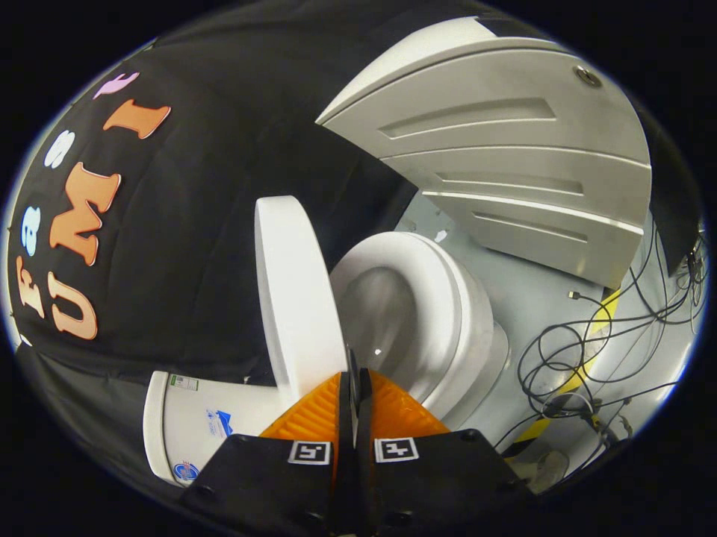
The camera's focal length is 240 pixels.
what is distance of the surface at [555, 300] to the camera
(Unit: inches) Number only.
18.4
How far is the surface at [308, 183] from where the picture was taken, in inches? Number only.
34.2
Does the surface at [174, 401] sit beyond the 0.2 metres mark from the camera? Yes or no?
Yes.
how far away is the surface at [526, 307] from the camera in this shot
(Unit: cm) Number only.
52.0
